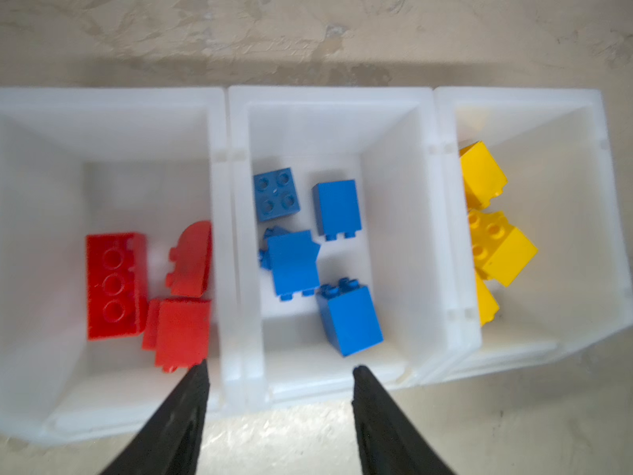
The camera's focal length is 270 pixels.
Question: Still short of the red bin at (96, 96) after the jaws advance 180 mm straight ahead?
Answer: No

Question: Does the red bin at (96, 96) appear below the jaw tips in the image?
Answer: No

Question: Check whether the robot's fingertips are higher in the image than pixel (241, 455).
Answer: Yes

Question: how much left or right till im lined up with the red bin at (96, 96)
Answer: Left by 90 mm

